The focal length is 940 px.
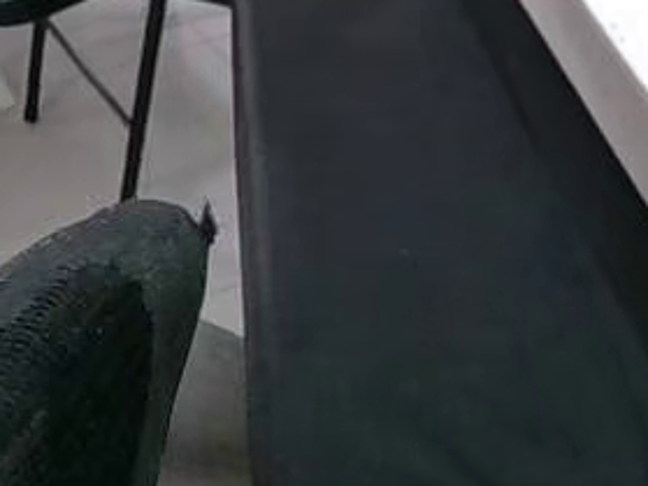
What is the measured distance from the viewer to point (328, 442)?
0.629 feet

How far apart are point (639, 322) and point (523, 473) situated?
0.040 metres

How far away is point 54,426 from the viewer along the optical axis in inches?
2.93

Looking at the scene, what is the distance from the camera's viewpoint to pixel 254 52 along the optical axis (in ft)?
0.985

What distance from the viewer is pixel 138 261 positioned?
0.089 meters

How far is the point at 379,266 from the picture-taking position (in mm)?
221

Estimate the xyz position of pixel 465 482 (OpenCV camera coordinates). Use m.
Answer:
(0.026, 0.043, 0.178)

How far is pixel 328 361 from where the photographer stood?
205mm

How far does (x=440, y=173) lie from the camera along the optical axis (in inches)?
9.38

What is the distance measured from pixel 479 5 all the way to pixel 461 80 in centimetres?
3.6

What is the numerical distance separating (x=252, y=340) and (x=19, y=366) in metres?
0.143

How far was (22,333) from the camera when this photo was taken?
0.247ft

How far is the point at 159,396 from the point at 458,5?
224 mm

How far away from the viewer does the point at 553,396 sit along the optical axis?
0.184 m

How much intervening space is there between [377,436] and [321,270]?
4.8 centimetres

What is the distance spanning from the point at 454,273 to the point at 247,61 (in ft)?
0.390

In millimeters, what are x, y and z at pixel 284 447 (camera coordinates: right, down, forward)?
(-7, 39, 193)

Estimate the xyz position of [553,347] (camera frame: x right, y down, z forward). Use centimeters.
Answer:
(4.7, 2.1, 19.2)
